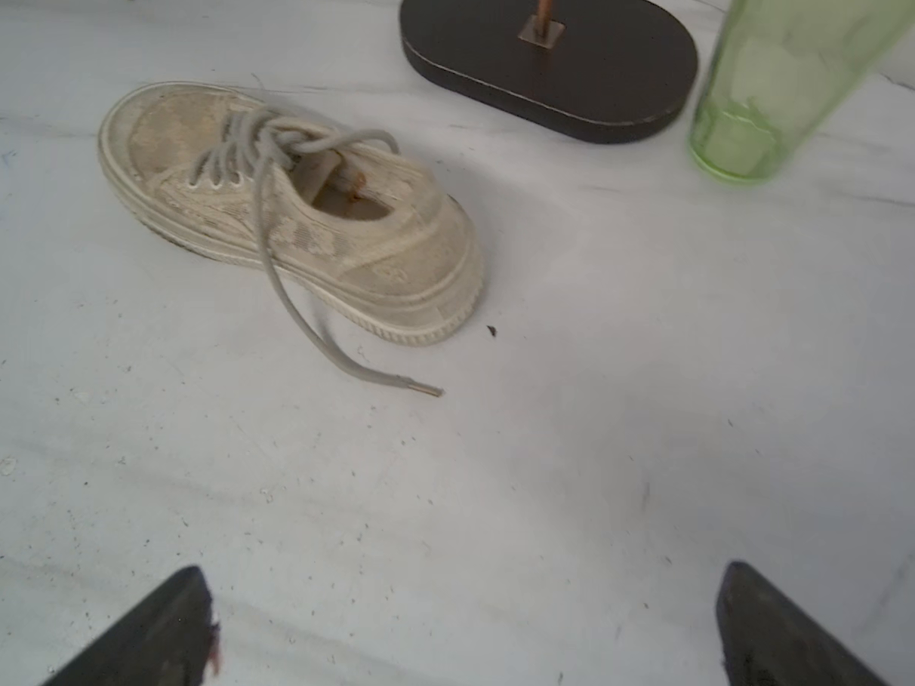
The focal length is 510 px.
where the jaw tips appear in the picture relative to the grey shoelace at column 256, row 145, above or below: Below.
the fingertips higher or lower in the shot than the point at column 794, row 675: Higher.
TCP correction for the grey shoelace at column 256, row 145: Left 10.5 centimeters, then up 4.2 centimeters.
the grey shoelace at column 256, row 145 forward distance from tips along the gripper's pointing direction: 19.8 centimeters.
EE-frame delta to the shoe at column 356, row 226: Left 5.0 centimeters, then up 1.4 centimeters, then forward 16.2 centimeters.
